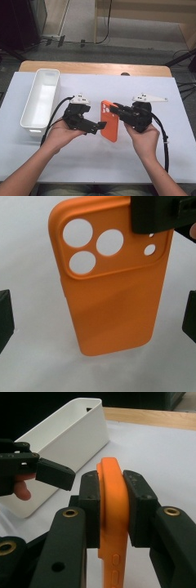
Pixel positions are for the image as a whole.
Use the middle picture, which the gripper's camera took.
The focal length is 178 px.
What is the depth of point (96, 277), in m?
0.12
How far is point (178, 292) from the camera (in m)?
0.30
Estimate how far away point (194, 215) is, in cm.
9.1
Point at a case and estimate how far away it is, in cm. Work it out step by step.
Position in the image: (113, 277)
Opposite edges: (62, 282), (168, 259)
Apparent size = sqrt((168 - 62)^2 + (282 - 259)^2) = 108 px
True size: about 7.4 cm
Distance from the camera = focal length * true size / apparent size = 178 * 7.4 / 108 = 12.2 cm
